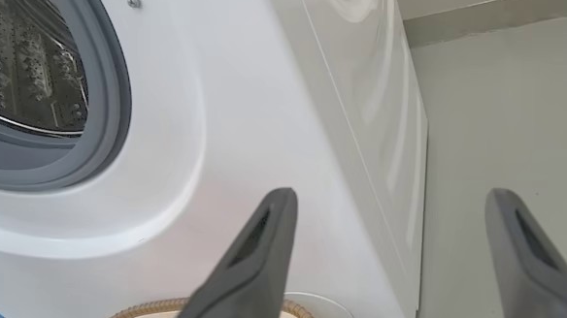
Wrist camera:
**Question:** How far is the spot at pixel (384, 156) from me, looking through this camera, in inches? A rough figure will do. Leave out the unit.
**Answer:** 21

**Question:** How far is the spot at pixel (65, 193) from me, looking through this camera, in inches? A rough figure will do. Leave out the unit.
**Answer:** 21

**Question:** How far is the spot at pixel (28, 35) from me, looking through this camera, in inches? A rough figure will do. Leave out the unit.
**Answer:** 31

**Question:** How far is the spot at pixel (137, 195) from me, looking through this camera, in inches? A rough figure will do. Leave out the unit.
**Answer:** 19

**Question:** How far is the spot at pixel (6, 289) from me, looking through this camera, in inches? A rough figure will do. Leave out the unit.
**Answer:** 25

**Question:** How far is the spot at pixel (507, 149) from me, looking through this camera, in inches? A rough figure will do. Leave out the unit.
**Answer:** 29

